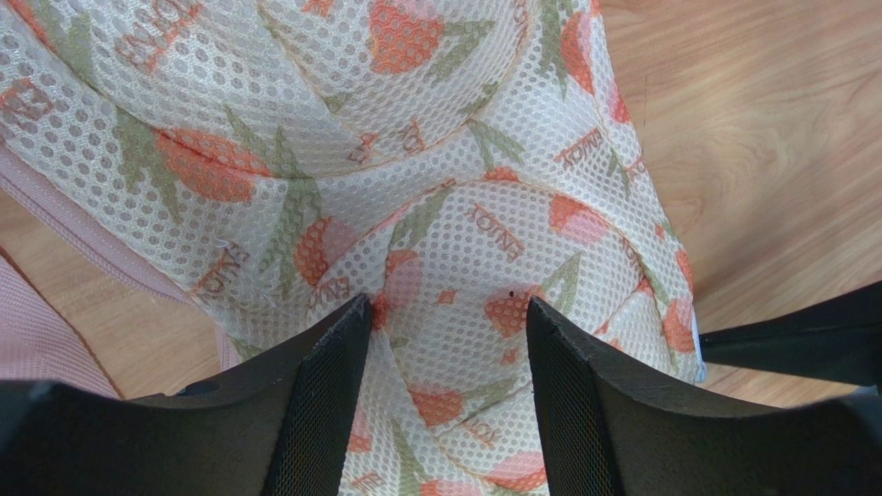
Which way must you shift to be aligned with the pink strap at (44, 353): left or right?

left

